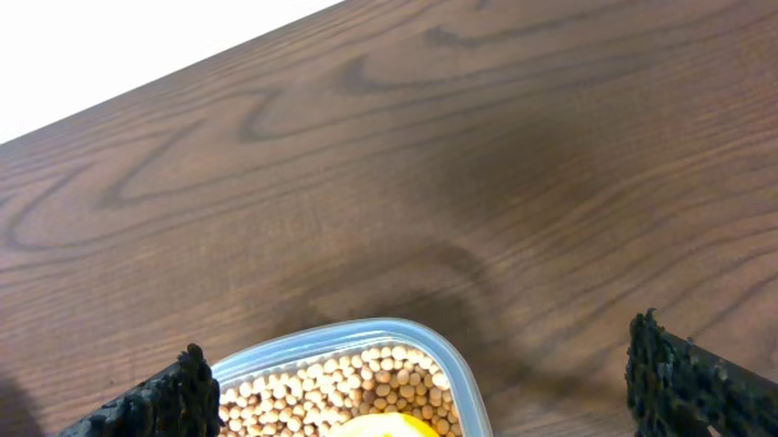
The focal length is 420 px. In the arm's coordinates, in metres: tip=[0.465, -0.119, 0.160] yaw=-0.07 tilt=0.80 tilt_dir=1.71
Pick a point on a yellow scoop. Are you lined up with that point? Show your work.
Yellow scoop: at (394, 435)
Where the gripper would land, going straight down: (452, 382)
Offset right in the image ~ -0.026 m
Offset up in the image ~ -0.022 m
Image right, in the arm's axes = (cos(yaw), sin(yaw)) = (cos(-0.07), sin(-0.07)) = (0.998, -0.070)
Image up, in the arm's axes = (-sin(yaw), cos(yaw)) = (0.070, 0.998)
Move = offset right * image right + offset up * image up = -0.026 * (0.998, -0.070) + (-0.022) * (0.070, 0.998) = (-0.027, -0.020) m
New position = tip + move = (0.465, -0.119) + (-0.027, -0.020) = (0.438, -0.139) m
Length of the move = sqrt((-0.027)**2 + (-0.020)**2) = 0.034 m
Lined up (within 0.02 m)? 0.034 >= 0.02, so no
